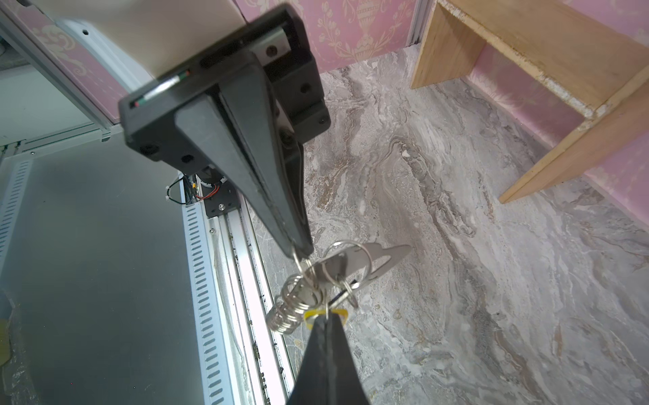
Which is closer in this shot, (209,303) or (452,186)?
(209,303)

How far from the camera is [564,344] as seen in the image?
358mm

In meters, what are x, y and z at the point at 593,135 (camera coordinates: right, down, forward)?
(0.395, -0.086, 0.336)

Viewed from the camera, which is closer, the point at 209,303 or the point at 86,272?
the point at 209,303

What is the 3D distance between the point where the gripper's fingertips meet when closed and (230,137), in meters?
0.086

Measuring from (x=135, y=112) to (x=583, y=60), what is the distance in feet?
1.903

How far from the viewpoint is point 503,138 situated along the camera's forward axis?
57.2cm

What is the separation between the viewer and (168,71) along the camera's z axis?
112 mm

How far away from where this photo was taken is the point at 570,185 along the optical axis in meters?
0.499

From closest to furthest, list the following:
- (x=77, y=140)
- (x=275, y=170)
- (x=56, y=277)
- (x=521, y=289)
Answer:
(x=275, y=170) → (x=521, y=289) → (x=56, y=277) → (x=77, y=140)

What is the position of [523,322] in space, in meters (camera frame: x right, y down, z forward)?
(0.324, 0.193, 0.374)

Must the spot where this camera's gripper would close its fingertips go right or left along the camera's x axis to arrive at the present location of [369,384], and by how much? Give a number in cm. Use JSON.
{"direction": "right", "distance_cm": 6.6}

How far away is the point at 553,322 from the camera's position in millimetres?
373

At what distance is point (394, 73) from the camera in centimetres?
71.6

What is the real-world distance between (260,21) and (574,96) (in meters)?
0.437

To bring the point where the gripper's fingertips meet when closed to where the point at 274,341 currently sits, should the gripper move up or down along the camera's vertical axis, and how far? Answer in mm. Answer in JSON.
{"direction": "down", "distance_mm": 172}

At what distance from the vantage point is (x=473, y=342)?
0.363 m

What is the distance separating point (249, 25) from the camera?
4.40 inches

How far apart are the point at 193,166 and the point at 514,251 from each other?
1.770ft

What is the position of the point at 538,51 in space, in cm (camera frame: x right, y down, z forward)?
(35.1, -22.6, 37.6)

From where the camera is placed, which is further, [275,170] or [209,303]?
[209,303]

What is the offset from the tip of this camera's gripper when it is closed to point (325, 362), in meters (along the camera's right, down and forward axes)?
(0.001, -0.003, -0.025)

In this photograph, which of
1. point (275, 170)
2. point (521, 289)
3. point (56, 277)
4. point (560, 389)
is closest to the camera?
point (275, 170)

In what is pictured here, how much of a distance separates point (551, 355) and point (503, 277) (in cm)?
11.5

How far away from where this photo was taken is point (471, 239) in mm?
446

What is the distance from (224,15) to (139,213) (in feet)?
1.778

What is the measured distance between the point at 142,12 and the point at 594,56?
58.9cm
